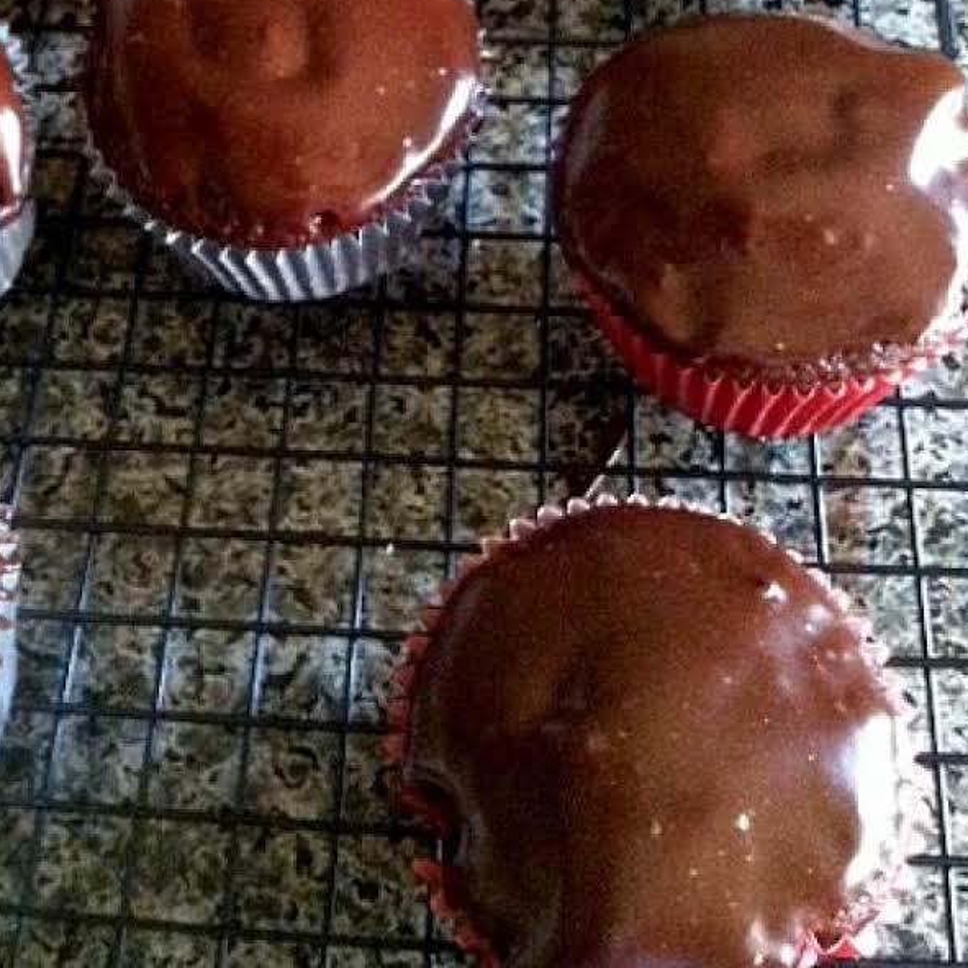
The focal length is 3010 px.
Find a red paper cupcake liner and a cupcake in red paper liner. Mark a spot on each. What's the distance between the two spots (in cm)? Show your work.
Red paper cupcake liner: at (744, 390), depth ≈ 46.1 cm
Cupcake in red paper liner: at (778, 217), depth ≈ 45.7 cm
Difference in the image plane ≈ 2.7 cm
Depth difference = 46.1 - 45.7 = 0.4 cm
Total distance = √(difference in the image plane² + depth difference²) = √(2.7² + 0.4²) = 2.7 cm
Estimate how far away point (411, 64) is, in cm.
48.7
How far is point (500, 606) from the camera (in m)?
0.428
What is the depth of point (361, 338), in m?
0.499
